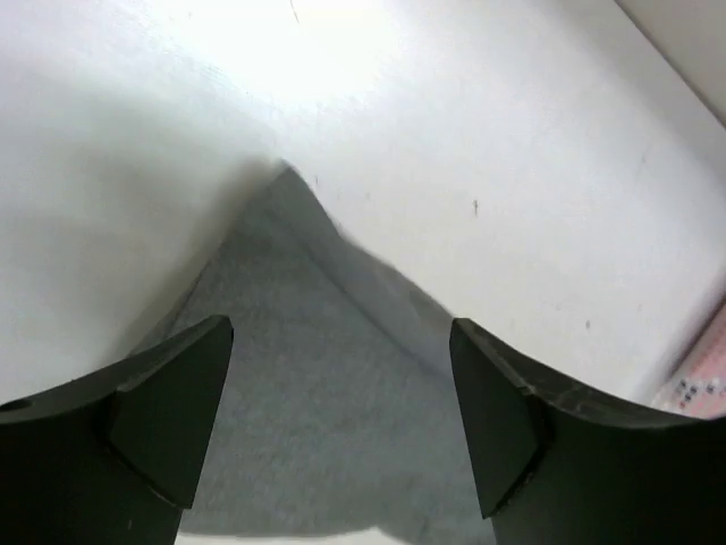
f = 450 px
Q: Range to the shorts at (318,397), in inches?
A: Approx. 13.1 inches
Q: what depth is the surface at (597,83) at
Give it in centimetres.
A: Approx. 33.1 centimetres
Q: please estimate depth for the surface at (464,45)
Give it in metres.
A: Approx. 0.280 metres
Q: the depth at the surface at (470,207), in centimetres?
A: Approx. 33.0 centimetres
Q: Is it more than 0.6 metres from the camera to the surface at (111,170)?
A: No
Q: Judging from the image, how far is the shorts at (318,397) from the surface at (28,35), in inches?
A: Approx. 10.5 inches
